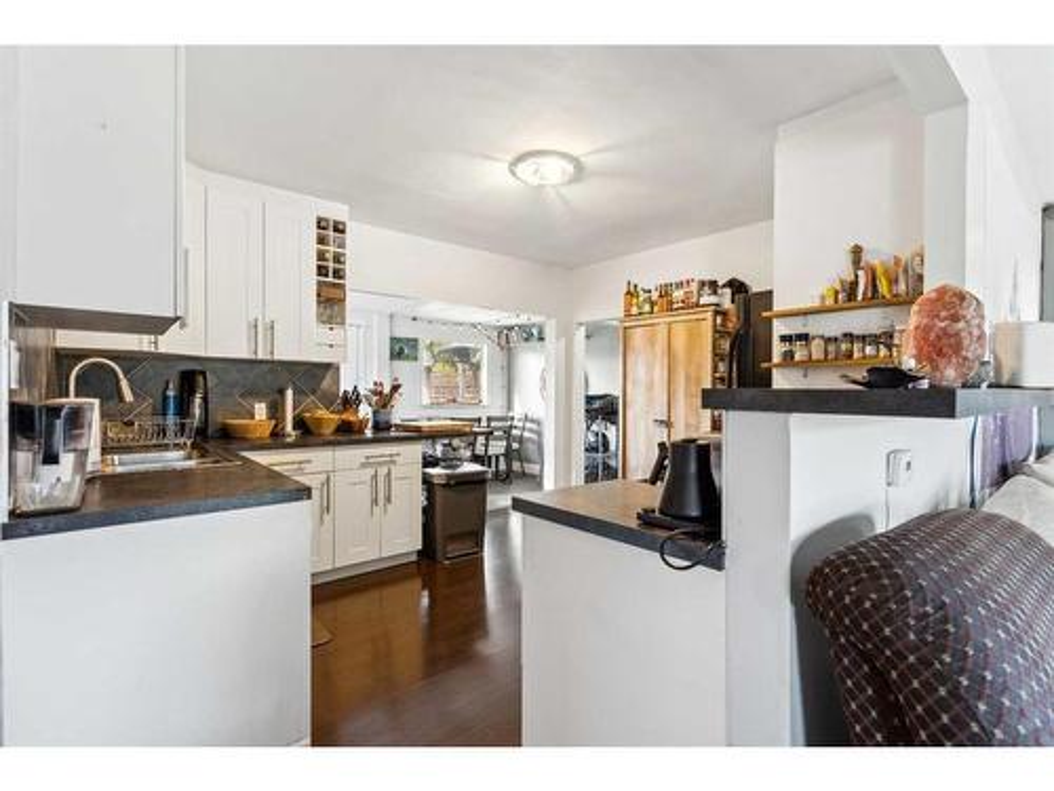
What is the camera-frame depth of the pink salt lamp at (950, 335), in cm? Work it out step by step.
Edges: (945, 283), (945, 386)
Real size across the line of sight ≈ 19.1 cm
Size in the image = 386 - 283 = 103 px
Focal length ≈ 540 px
Depth = focal length × real size / size in the image = 540 × 19.1 / 103 = 100.1 cm
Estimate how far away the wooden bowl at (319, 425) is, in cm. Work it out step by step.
Edges: (304, 422), (340, 422)
Real size across the line of sight ≈ 24.2 cm
Size in the image = 340 - 304 = 36 px
Depth = focal length × real size / size in the image = 540 × 24.2 / 36 = 363.0 cm
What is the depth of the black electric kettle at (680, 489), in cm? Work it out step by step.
Edges: (693, 438), (693, 536)
Real size across the line of sight ≈ 21.2 cm
Size in the image = 536 - 438 = 98 px
Depth = focal length × real size / size in the image = 540 × 21.2 / 98 = 116.8 cm
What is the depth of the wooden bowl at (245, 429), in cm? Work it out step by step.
Edges: (222, 427), (274, 427)
Real size across the line of sight ≈ 32.0 cm
Size in the image = 274 - 222 = 52 px
Depth = focal length × real size / size in the image = 540 × 32.0 / 52 = 332.3 cm
